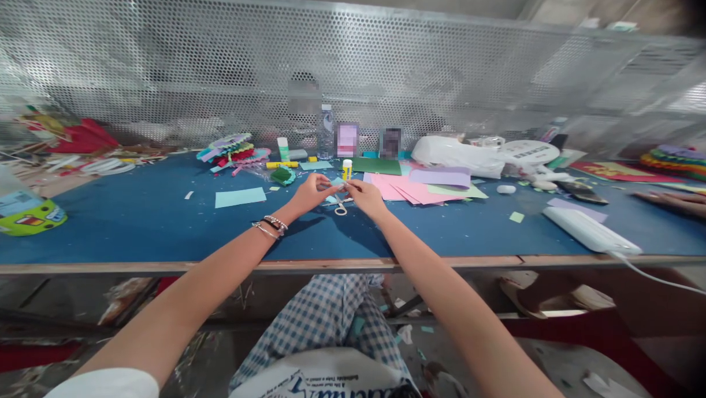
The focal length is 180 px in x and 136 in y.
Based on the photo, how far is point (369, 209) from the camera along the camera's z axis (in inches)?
13.28

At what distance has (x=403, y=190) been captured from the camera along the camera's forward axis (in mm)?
522

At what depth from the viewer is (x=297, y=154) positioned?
660mm

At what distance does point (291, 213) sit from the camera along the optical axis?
1.032 ft

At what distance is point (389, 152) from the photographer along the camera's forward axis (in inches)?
28.75

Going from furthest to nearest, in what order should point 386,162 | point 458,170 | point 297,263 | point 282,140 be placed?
point 386,162, point 458,170, point 282,140, point 297,263

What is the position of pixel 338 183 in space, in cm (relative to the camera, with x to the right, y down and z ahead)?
(-3.2, -4.4, 38.0)

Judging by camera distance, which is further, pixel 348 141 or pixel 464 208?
pixel 348 141

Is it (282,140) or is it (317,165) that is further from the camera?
(317,165)

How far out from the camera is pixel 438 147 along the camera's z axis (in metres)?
0.607

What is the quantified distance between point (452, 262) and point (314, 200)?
286 mm

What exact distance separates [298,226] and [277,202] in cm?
11.7

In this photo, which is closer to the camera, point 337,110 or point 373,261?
point 373,261

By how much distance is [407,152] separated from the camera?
77.0 centimetres

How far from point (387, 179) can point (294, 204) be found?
1.125 ft

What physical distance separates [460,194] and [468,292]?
353mm

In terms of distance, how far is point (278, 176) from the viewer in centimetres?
50.0

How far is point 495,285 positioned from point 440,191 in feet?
3.883

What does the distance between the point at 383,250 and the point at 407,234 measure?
0.202 feet

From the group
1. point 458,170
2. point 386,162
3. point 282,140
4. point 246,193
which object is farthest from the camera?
point 386,162

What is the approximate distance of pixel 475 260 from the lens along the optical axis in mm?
343

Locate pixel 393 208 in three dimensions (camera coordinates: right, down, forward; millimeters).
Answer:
(96, 30, 451)

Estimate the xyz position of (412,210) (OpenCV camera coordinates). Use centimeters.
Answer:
(14.0, 3.6, 44.9)
